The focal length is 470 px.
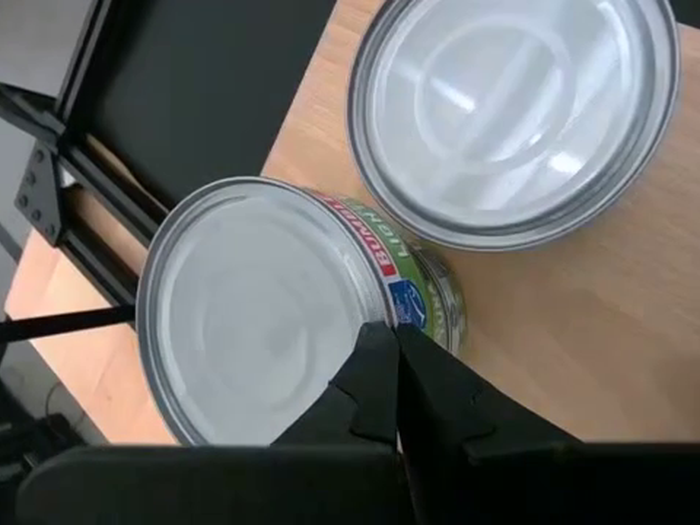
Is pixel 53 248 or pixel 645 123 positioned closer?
pixel 645 123

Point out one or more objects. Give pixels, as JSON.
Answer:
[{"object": "clear-lidded tin", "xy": [514, 108]}, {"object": "green label", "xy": [401, 266]}]

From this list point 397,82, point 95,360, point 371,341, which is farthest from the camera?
point 95,360

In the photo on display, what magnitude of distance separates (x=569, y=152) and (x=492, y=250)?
3.2 cm

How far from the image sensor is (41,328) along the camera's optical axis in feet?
0.604

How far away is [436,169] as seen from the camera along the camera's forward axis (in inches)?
5.42

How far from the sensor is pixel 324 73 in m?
0.223

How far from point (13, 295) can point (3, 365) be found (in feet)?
6.954

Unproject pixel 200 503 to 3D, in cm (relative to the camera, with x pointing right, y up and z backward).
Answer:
(-1.1, -1.8, -3.6)

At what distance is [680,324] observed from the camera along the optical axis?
0.169m

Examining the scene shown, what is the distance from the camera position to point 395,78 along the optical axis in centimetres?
13.9

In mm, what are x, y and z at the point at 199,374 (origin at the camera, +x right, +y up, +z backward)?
(-46, -34, -142)

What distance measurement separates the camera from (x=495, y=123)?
0.129 meters

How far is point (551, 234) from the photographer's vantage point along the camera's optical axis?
124mm

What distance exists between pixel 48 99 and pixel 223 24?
0.192m

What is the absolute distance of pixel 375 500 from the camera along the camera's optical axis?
0.036 m

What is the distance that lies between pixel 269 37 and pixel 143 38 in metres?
0.108

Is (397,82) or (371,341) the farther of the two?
(397,82)
